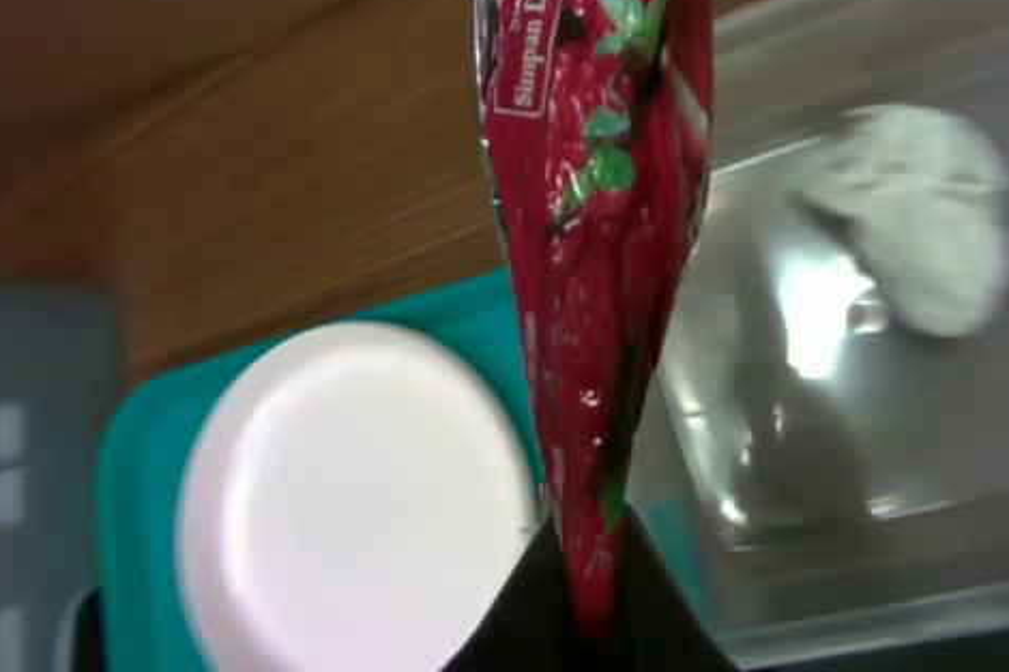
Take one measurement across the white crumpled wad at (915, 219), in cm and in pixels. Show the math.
Real size ≈ 7.0 cm
Endpoints: (862, 262), (999, 153)
Apparent size = √((999 − 862)² + (262 − 153)²) = 175 px
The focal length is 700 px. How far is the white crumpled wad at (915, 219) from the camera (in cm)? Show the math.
Depth = focal length × real size / apparent size = 700 × 7.0 / 175 = 28.0 cm
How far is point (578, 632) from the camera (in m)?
0.070
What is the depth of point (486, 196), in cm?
34.9
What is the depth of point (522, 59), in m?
0.068
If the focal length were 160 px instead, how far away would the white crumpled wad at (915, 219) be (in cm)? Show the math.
Depth = focal length × real size / apparent size = 160 × 7.0 / 175 = 6.4 cm
